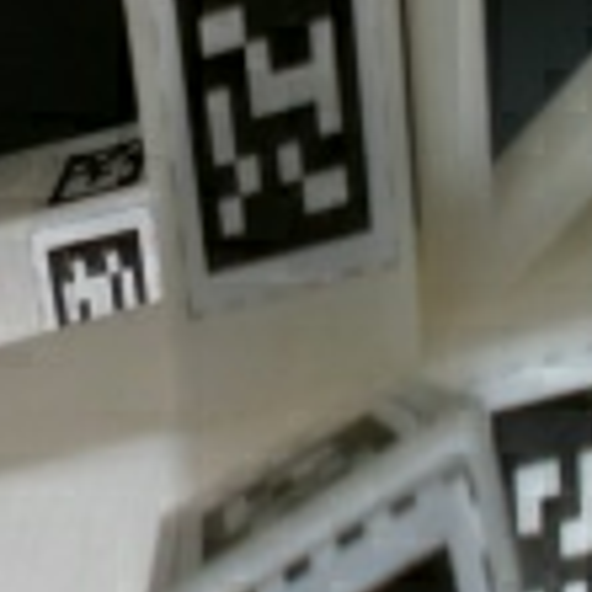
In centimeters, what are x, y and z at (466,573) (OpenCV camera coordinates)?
(1.5, 1.3, 7.3)

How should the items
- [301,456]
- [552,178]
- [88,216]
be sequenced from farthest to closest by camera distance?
[88,216]
[552,178]
[301,456]

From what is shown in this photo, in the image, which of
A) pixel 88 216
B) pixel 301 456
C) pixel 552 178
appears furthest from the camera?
pixel 88 216

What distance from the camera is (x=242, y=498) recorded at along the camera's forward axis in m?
0.087

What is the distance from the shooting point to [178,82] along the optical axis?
98mm

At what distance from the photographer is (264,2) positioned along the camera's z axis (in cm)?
9.7

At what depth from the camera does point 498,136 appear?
0.646 feet

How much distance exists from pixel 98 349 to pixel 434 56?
53mm

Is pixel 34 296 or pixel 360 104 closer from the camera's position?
pixel 360 104

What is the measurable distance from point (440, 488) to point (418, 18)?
0.044 meters

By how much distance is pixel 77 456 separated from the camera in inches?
4.19

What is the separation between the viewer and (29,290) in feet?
0.587

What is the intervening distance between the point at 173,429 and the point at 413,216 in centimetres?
3.5

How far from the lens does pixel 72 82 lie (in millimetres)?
196

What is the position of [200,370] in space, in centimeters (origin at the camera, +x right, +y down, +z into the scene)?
(-1.2, 0.5, 10.5)

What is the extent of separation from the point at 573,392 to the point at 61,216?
0.364 ft

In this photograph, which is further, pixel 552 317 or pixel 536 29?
pixel 536 29

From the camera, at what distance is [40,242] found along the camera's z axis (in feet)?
0.582

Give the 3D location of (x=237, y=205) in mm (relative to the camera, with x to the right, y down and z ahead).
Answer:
(-7, -6, 101)

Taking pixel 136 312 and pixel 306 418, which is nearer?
pixel 306 418

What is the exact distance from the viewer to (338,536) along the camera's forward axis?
7.2 cm

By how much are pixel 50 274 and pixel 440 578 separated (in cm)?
12.5
